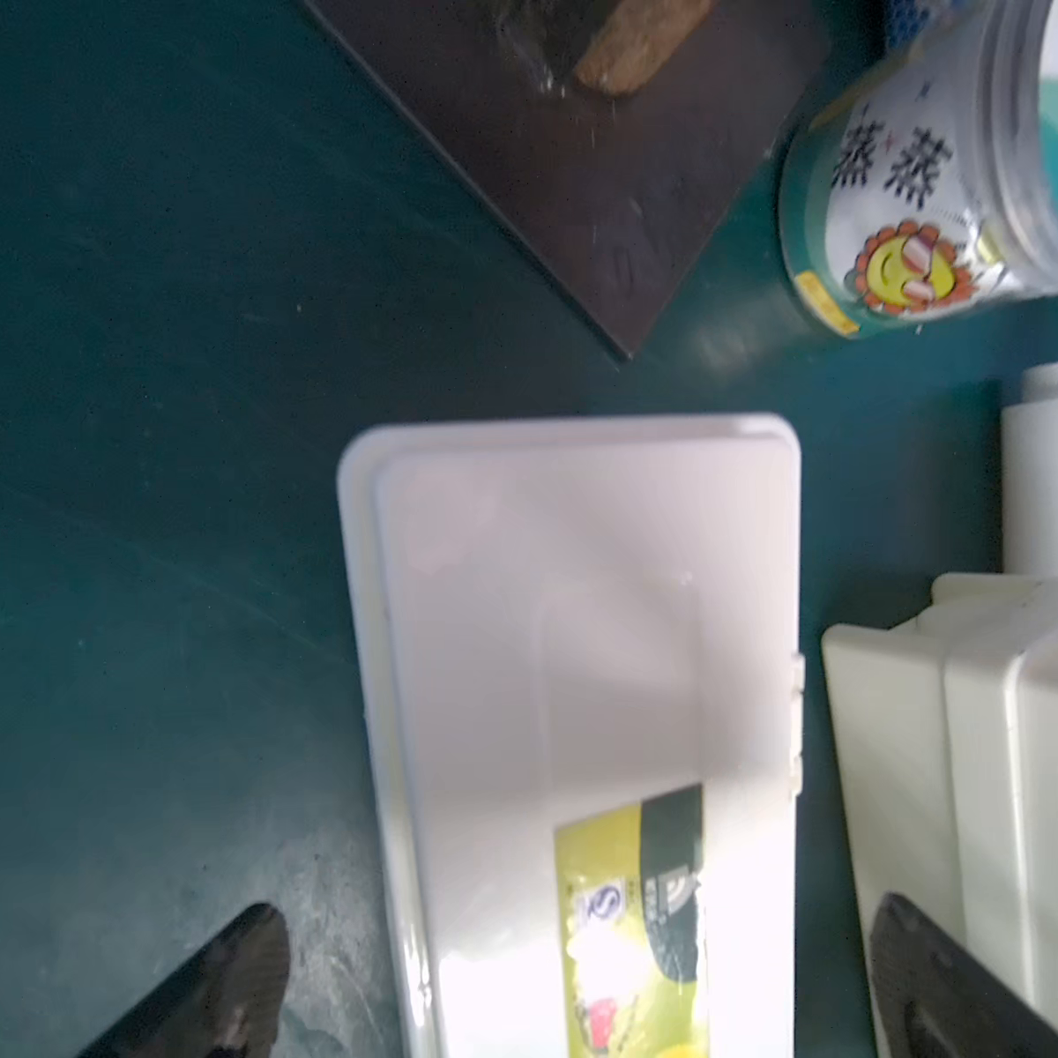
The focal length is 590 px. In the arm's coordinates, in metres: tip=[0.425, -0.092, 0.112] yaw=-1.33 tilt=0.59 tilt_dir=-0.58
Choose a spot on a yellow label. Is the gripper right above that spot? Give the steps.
Yellow label: pixel (642, 927)
Where the gripper would land: (560, 881)
Gap right in the picture ≈ 0.017 m
Gap up in the picture ≈ -0.014 m
Picture right, in the arm's axes = (cos(yaw), sin(yaw)) = (cos(-1.33), sin(-1.33)) = (0.238, -0.971)
Picture up, in the arm's axes = (-sin(yaw), cos(yaw)) = (0.971, 0.238)
Move = gap right * picture right + gap up * picture up = 0.017 * (0.238, -0.971) + (-0.014) * (0.971, 0.238) = (-0.010, -0.020) m
Target = tip + move = (0.425, -0.092) + (-0.010, -0.020) = (0.415, -0.112) m
Length of the move = sqrt((-0.010)^2 + (-0.020)^2) = 0.022 m
Lined up (within 0.02 m)? 0.022 >= 0.02, so no
